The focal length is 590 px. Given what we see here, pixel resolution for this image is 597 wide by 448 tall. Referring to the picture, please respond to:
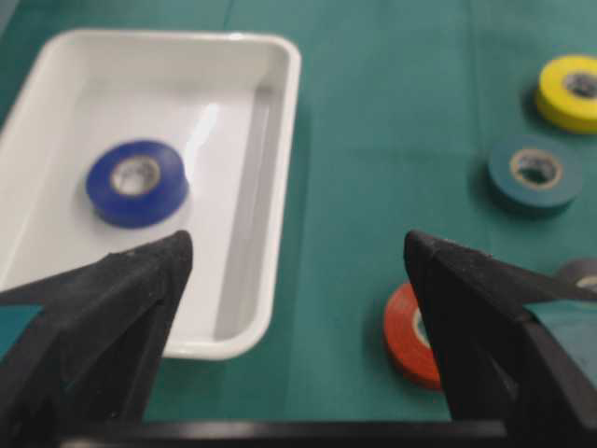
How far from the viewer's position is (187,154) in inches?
19.25

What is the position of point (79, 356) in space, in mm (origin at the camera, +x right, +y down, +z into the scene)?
(-34, 22, 96)

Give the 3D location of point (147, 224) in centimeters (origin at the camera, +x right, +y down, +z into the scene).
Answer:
(-10.6, 0.3, 44.4)

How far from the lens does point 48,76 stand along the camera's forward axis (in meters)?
0.497

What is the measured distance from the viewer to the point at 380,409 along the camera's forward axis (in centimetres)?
36.8

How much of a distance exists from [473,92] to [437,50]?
6.0 cm

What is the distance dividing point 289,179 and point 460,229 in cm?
13.7

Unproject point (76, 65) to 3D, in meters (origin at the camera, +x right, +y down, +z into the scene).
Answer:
(-0.188, -0.137, 0.526)

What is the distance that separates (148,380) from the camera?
0.134 metres

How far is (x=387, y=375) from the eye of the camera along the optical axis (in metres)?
0.381

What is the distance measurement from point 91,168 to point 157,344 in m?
0.346

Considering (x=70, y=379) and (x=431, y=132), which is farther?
(x=431, y=132)

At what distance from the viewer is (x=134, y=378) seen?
129 millimetres

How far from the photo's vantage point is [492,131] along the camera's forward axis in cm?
49.6

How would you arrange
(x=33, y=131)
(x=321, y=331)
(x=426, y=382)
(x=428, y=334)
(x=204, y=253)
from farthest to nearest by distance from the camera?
(x=33, y=131) > (x=204, y=253) > (x=321, y=331) > (x=426, y=382) > (x=428, y=334)

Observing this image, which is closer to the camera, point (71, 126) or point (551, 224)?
point (551, 224)

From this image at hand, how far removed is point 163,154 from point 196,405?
19.3cm

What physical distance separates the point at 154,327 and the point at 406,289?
0.280 metres

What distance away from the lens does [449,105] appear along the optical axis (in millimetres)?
514

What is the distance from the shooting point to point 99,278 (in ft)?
0.382

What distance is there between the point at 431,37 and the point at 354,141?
0.151m

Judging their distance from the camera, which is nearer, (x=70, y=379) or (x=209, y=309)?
(x=70, y=379)

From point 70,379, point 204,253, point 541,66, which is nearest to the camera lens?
point 70,379
